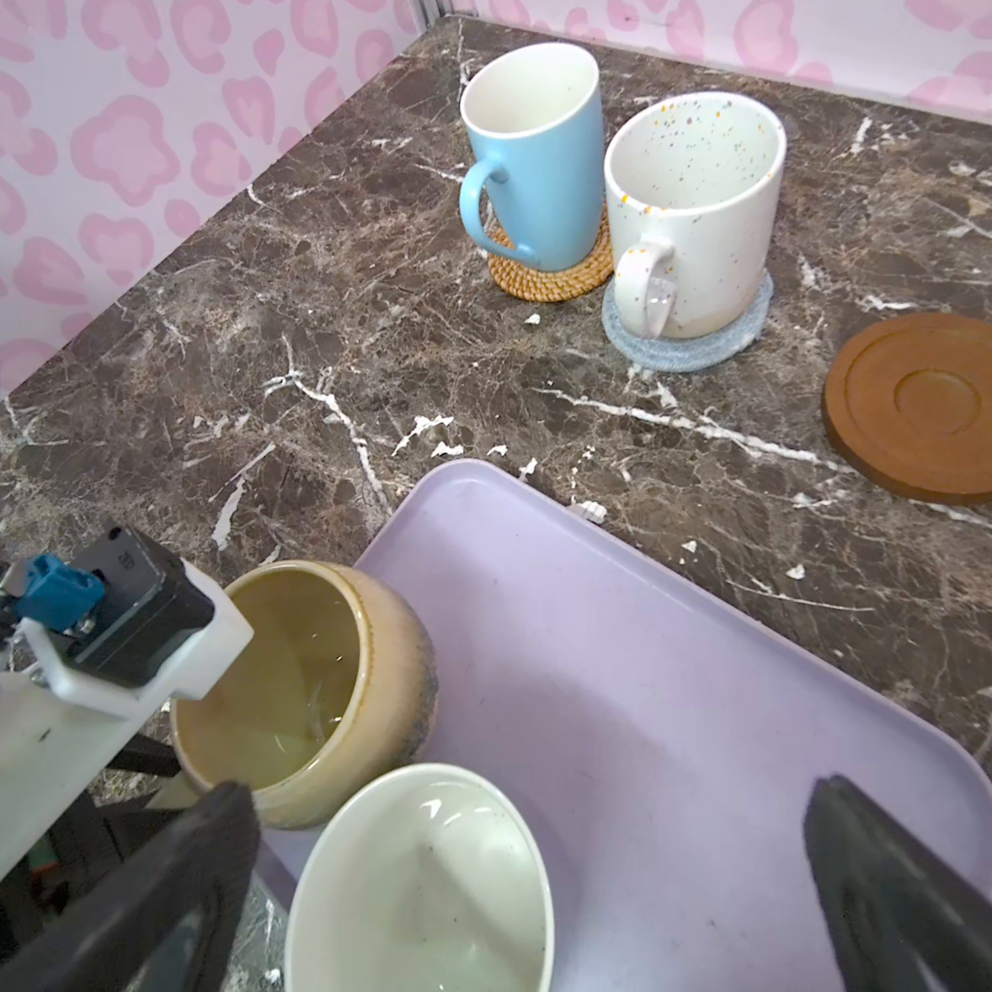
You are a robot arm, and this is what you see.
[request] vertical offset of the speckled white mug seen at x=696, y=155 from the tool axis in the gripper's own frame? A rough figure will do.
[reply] The gripper should go 4 inches up.
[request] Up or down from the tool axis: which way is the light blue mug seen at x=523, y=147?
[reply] It's up.
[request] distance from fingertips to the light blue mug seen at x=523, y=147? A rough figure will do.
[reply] It measures 13 inches.
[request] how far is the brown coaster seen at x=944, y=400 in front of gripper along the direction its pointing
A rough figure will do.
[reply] Around 9 inches forward.
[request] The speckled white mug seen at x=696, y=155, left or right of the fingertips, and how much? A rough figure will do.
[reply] About 4 inches right, I think.
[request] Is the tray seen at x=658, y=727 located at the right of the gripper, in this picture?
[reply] Yes.
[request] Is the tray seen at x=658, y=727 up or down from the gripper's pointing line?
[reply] Move the gripper down.
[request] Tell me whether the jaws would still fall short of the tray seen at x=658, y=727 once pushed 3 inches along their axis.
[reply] Yes.
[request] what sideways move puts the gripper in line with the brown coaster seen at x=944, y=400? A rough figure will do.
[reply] Maybe 9 inches right.
